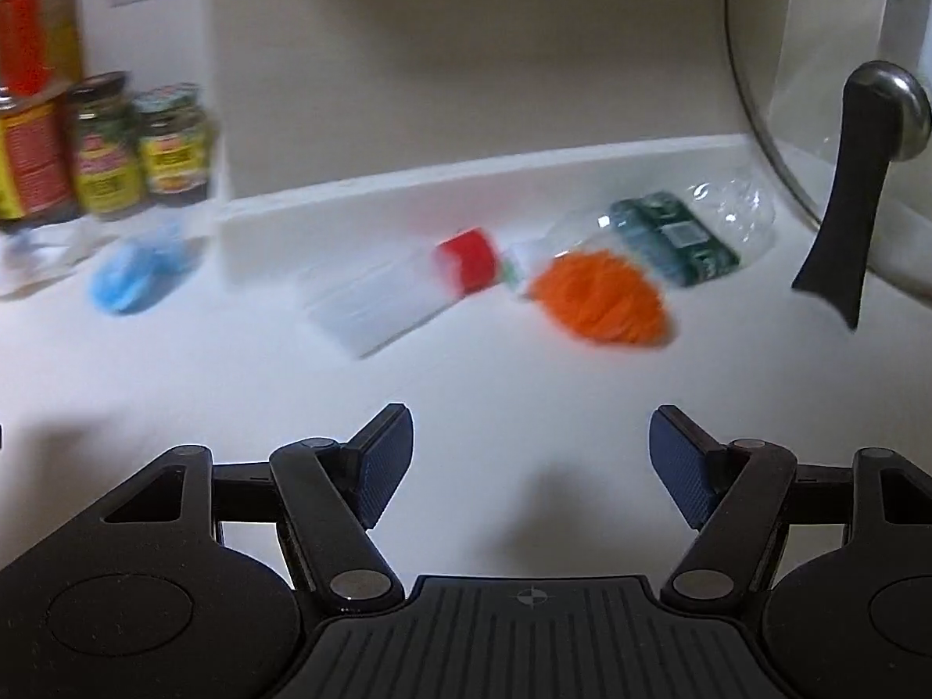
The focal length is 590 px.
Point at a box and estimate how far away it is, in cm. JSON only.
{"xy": [377, 302], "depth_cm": 34.9}
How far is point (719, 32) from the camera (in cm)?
42.7
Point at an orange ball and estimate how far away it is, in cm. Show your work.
Position in the image: (604, 302)
Endpoints: (574, 336), (640, 270)
Span in the image = √((640 - 574)² + (336 - 270)²) = 93 px
Actual span ≈ 5.2 cm
Distance = focal length × actual span / span in the image = 590 × 5.2 / 93 = 33.0 cm
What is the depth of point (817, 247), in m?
0.358
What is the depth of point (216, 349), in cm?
30.4
